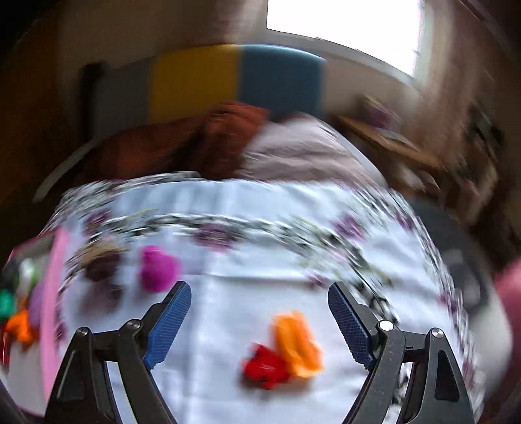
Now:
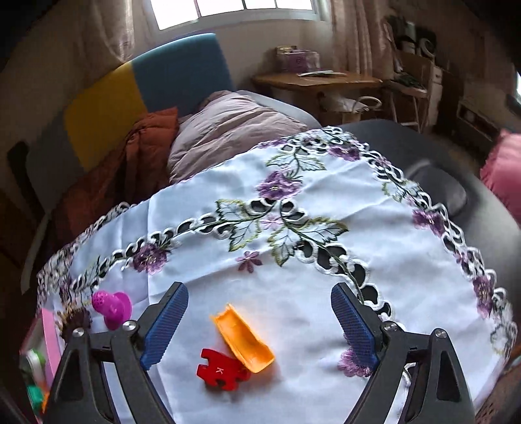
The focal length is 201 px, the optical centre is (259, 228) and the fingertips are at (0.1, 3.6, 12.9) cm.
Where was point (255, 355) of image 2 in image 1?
[306, 361]
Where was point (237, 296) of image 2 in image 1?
[297, 306]
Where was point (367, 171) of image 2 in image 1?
[418, 248]
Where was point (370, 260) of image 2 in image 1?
[403, 318]
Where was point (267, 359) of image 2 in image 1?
[315, 368]
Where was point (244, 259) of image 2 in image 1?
[314, 279]
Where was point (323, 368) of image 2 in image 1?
[354, 390]
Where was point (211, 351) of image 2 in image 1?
[261, 347]
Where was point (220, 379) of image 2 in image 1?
[262, 375]
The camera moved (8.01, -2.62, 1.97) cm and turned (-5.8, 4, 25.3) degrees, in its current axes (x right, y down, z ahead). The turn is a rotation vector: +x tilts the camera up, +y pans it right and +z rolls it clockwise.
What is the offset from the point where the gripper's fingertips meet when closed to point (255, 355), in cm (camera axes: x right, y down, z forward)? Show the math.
Match in image 1: (306, 361)
Lens distortion: too large to triangulate
Estimated depth ≈ 14.3 cm
Right of the camera ≈ -0.4 cm
Down from the camera ≈ 10.5 cm
Offset = (right, down, depth) − fingertips = (-0.4, 10.5, 14.3) − (0.1, 3.6, 12.9) = (-0.5, 6.9, 1.4) cm
If I closed now, would that point be between the fingertips? no
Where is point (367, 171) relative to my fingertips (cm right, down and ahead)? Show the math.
Match in image 1: (418, 248)
Lens distortion: too large to triangulate
Estimated depth ≈ 28.0 cm
Right of the camera ≈ 17.3 cm
Down from the camera ≈ -9.2 cm
Offset = (right, down, depth) − fingertips = (17.3, -9.2, 28.0) − (0.1, 3.6, 12.9) = (17.2, -12.8, 15.1) cm
If I closed now, would that point be between the fingertips? no
